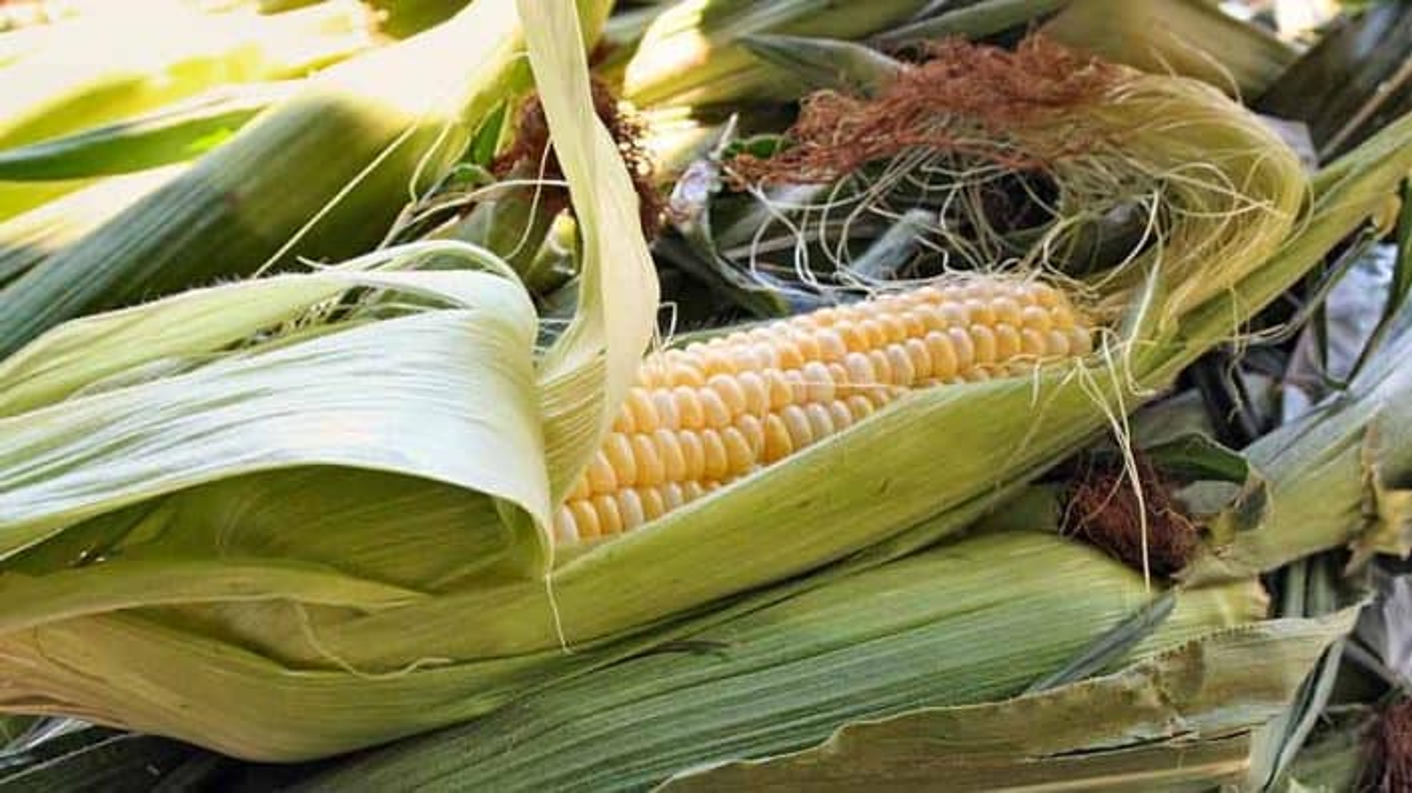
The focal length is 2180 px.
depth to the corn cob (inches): 20.2
